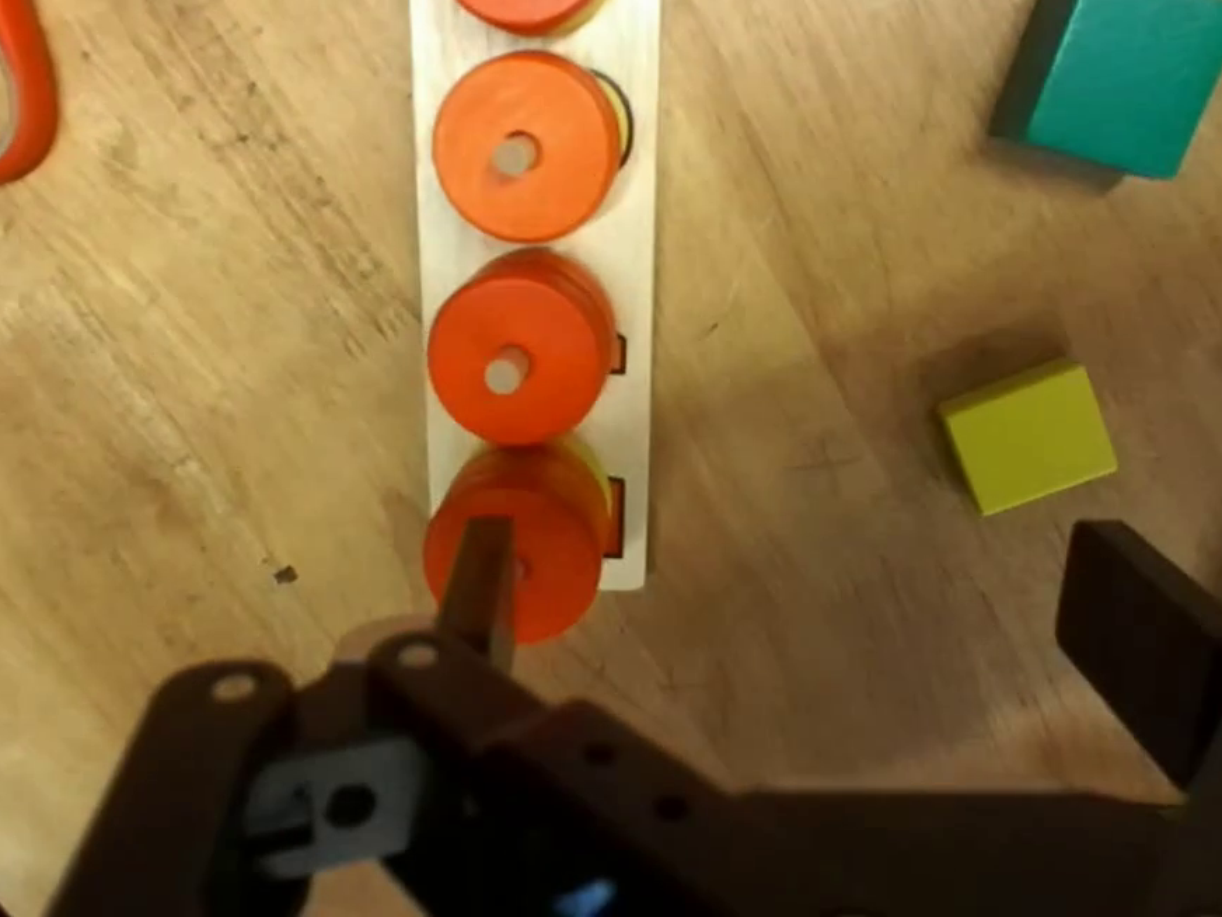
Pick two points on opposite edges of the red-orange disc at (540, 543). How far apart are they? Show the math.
Actual size ≈ 3.5 cm
Edge pixels: (447, 495), (600, 574)
Apparent size = sqrt((600 - 447)^2 + (574 - 495)^2) = 172 px
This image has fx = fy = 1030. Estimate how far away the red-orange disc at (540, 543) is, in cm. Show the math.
Depth = focal length * actual size / apparent size = 1030 * 3.5 / 172 = 21.0 cm
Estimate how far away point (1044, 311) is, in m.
0.234
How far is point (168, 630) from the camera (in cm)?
28.1
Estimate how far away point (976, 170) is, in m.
0.226
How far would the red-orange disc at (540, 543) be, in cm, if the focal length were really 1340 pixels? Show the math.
Depth = focal length * actual size / apparent size = 1340 * 3.5 / 172 = 27.3 cm
